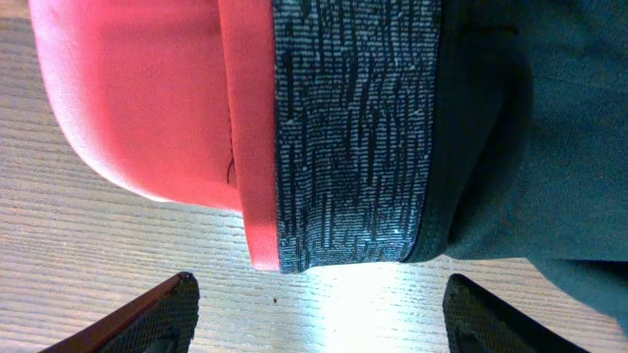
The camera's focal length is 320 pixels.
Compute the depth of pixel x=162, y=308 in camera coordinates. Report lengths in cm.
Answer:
About 8.0 cm
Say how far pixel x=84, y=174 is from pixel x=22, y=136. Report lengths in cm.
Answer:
About 2.6 cm
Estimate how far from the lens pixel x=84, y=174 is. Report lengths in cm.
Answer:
About 13.5 cm
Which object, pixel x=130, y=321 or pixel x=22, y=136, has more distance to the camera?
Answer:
Pixel x=22, y=136
